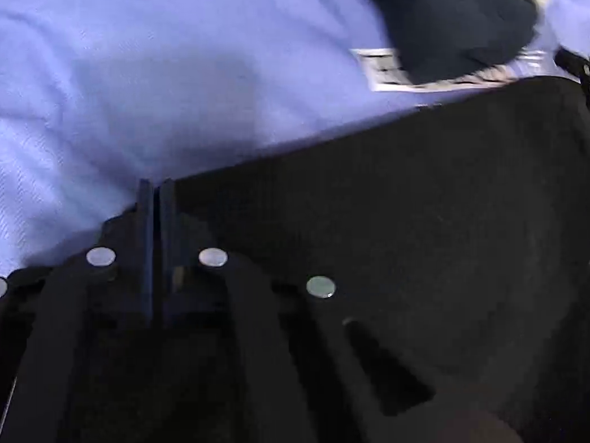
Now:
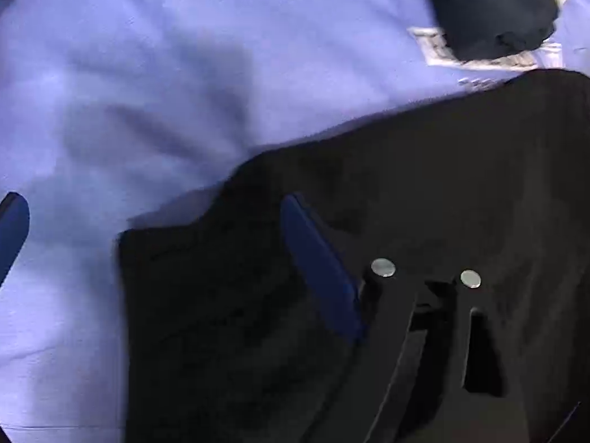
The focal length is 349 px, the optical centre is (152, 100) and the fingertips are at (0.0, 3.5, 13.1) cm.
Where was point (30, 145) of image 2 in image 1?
out of view
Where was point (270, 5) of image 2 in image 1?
[195, 34]
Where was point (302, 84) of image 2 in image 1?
[218, 119]
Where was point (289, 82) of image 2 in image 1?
[203, 117]
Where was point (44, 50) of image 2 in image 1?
out of view
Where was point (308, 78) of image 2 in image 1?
[224, 113]
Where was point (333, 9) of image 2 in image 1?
[263, 33]
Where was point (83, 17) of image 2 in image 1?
[3, 55]
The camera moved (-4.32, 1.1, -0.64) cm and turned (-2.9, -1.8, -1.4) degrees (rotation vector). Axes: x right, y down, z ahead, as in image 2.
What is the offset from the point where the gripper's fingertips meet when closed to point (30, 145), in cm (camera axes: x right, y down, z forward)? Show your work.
Match in image 1: out of view, so can't triangulate
Depth ≈ 17.7 cm
Right of the camera ≈ -6.5 cm
Down from the camera ≈ 2.4 cm
From the fingertips = (right, down, depth) - fingertips = (-6.5, 2.4, 17.7) - (0.0, 3.5, 13.1) = (-6.5, -1.1, 4.6) cm
Would closing now pinch that exact spot? no
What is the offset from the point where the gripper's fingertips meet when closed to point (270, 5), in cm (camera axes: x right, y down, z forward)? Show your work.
Match in image 1: (195, 34)
Lens distortion: too large to triangulate
Depth ≈ 19.0 cm
Right of the camera ≈ 6.9 cm
Down from the camera ≈ -5.5 cm
From the fingertips = (right, down, depth) - fingertips = (6.9, -5.5, 19.0) - (0.0, 3.5, 13.1) = (6.9, -9.0, 5.9) cm
Would closing now pinch that exact spot? no
